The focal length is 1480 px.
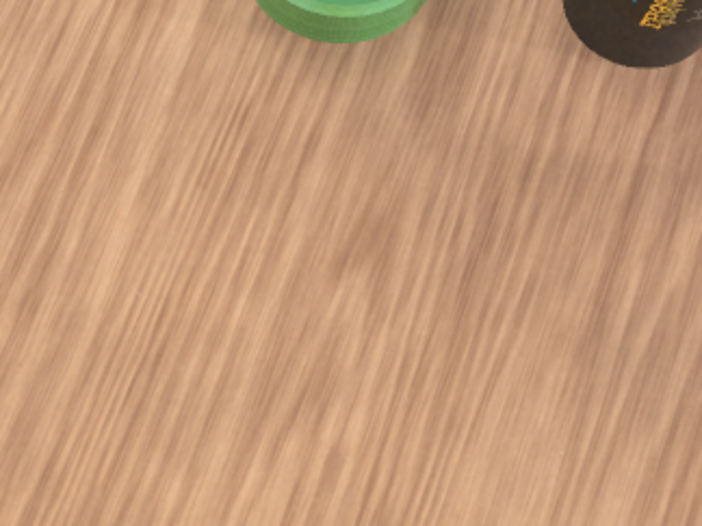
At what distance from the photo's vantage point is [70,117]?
0.721 m

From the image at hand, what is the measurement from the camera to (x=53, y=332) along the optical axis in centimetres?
68.5

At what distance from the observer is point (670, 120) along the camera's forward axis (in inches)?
29.52

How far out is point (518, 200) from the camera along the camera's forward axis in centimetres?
72.9
